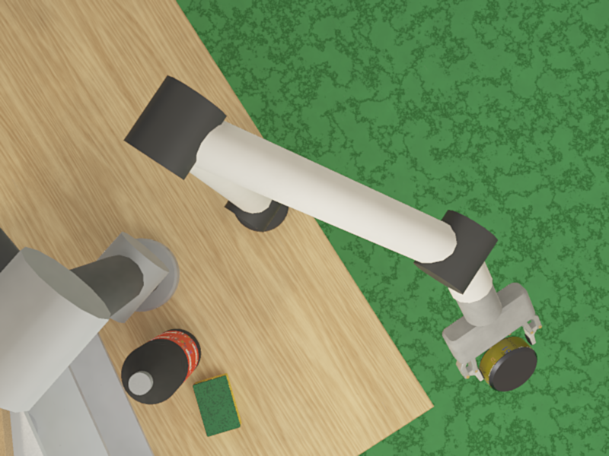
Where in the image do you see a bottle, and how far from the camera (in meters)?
(161, 366), 1.044 meters

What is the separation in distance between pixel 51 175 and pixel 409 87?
127.7 centimetres

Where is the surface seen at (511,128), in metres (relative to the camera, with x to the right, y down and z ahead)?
(0.639, -0.310, 2.270)

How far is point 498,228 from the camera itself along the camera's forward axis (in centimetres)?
225.8

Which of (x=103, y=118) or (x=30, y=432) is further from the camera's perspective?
(x=103, y=118)

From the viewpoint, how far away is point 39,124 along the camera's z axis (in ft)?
4.333

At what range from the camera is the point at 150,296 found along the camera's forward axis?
1.277 metres

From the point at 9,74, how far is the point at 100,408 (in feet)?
2.036

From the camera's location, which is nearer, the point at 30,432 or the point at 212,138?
the point at 212,138

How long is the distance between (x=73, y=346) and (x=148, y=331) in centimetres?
69.4

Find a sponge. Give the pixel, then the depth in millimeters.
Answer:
[217, 404], 1277 millimeters

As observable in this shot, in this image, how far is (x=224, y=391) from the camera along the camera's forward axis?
50.32 inches

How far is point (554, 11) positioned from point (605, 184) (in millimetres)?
563

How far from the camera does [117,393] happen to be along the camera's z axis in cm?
129.4

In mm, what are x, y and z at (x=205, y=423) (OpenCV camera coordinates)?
(-171, 341, 1276)

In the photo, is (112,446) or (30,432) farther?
(112,446)

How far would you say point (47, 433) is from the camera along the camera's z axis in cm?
108.7

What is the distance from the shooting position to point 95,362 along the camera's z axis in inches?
51.02

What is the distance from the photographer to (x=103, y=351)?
129.7 cm
